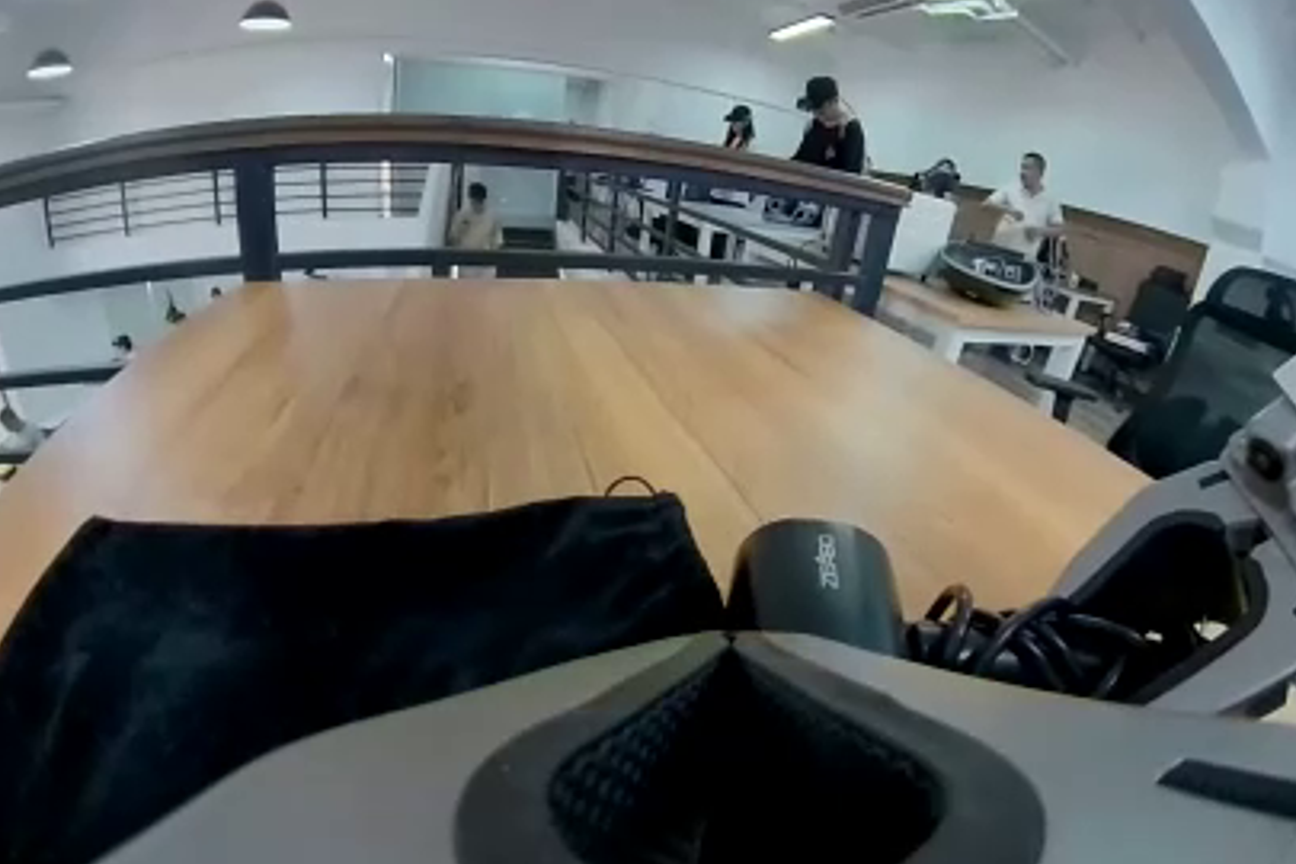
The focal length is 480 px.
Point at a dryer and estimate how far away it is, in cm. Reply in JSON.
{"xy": [820, 571], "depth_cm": 14.1}
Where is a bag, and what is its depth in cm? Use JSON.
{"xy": [299, 644], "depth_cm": 15.4}
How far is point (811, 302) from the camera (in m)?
0.85
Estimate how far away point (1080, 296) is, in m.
3.16
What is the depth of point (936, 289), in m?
1.38
